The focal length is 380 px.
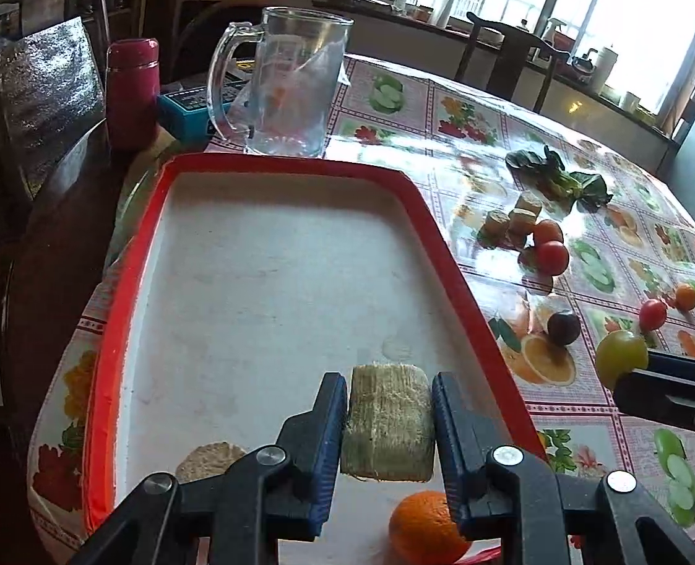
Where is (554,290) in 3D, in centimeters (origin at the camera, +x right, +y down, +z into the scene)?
(18.3, 0.7, 30.4)

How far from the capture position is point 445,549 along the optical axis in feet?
0.389

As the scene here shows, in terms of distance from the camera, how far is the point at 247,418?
6.89 inches

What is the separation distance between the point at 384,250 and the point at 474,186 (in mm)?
191

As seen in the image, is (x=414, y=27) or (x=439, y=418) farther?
(x=414, y=27)

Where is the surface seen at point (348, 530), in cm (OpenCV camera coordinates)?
(-0.2, 11.0, 14.4)

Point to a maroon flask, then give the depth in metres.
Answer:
(132, 93), 0.343 metres

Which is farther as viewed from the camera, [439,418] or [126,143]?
[126,143]

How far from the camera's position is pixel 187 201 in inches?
10.92

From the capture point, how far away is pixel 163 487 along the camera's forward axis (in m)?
0.068

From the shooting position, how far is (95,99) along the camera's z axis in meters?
0.550

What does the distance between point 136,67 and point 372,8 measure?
142.9cm

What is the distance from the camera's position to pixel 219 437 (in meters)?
0.165

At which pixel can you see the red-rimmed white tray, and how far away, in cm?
(314, 281), 25.1 cm

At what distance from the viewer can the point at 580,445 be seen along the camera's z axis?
0.193 meters

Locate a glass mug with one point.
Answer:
(283, 84)

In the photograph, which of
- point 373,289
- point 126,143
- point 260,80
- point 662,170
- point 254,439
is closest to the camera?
point 254,439

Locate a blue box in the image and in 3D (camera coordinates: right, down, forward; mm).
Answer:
(190, 112), at (-163, -171, 339)

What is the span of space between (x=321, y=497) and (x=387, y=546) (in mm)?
101

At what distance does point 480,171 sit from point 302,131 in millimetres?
233

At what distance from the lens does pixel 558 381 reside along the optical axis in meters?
0.229
